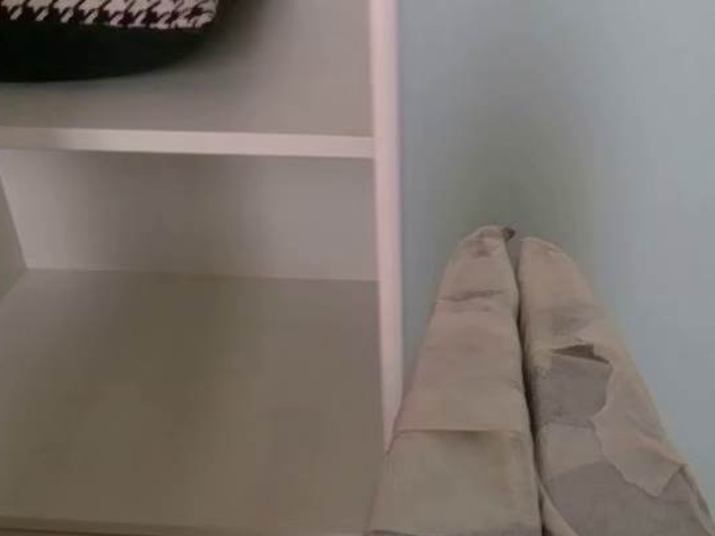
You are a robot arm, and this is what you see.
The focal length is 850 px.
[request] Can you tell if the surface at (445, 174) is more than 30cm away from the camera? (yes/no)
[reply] Yes
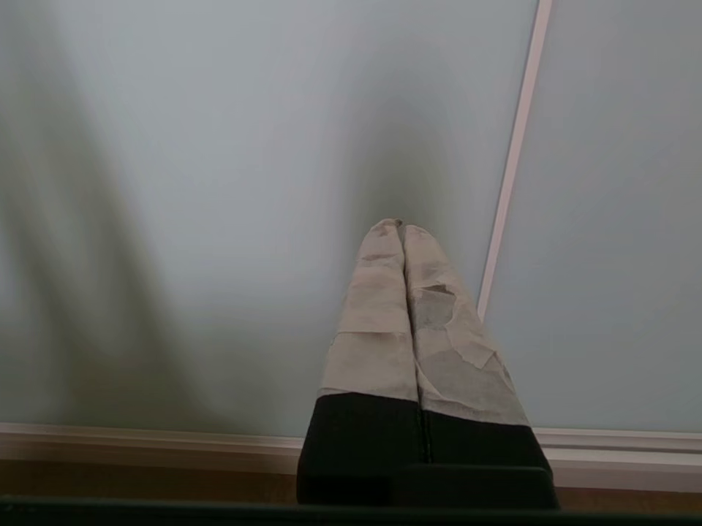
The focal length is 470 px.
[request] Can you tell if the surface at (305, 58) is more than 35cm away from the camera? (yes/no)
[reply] Yes
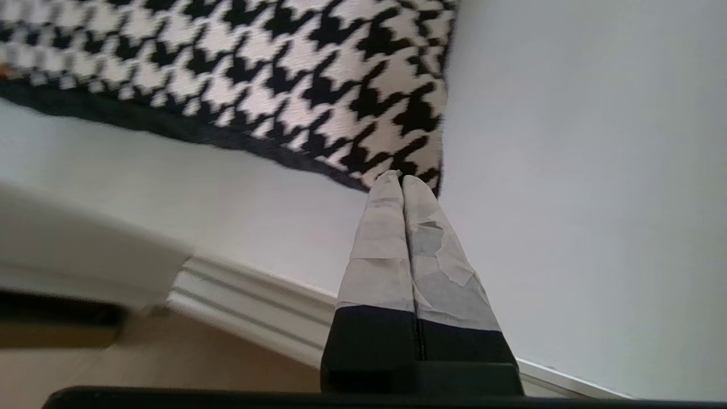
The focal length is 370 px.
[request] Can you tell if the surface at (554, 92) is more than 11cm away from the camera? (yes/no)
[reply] Yes
